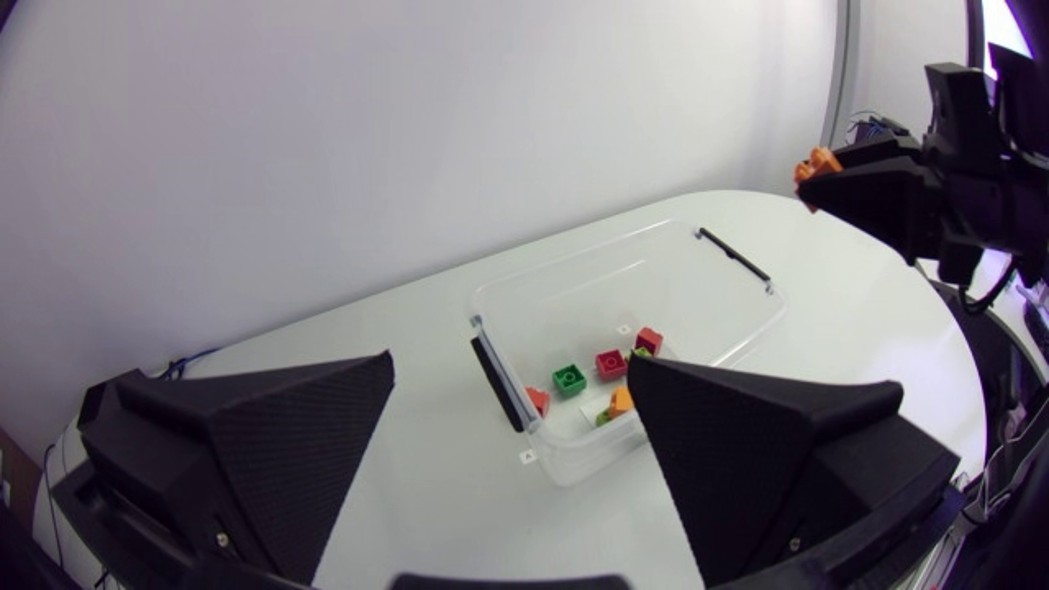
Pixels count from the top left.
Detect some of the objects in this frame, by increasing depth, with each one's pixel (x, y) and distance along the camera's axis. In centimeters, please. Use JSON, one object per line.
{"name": "clear plastic container", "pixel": [708, 307], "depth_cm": 39.7}
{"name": "green toy block", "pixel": [569, 381], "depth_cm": 43.5}
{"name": "red toy block", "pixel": [649, 340], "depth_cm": 45.3}
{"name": "red toy block", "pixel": [610, 364], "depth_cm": 45.3}

